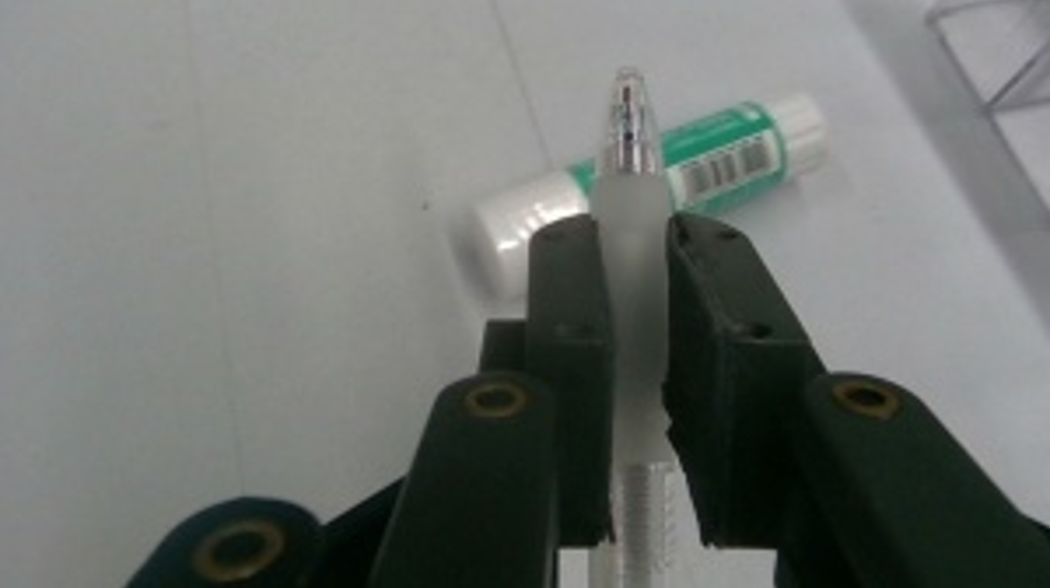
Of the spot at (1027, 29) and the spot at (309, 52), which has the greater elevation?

the spot at (1027, 29)

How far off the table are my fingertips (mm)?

83 mm

